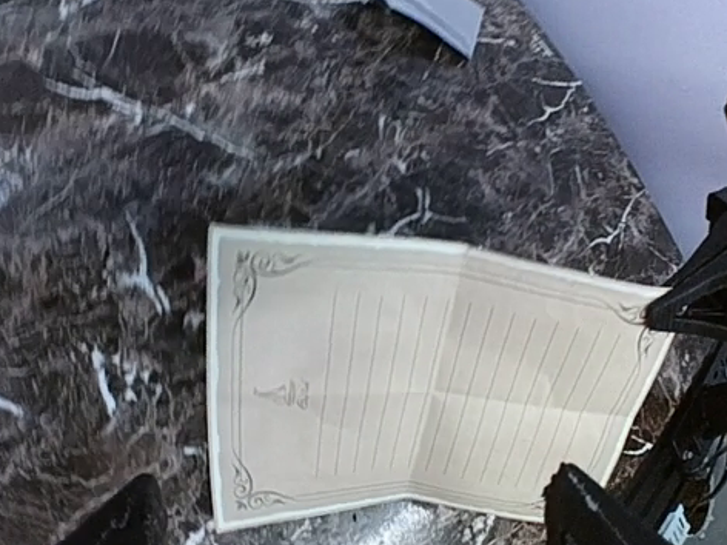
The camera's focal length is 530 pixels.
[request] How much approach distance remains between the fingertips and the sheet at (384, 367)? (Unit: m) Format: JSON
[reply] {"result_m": 0.156}
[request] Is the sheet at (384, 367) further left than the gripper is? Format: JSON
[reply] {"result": false}
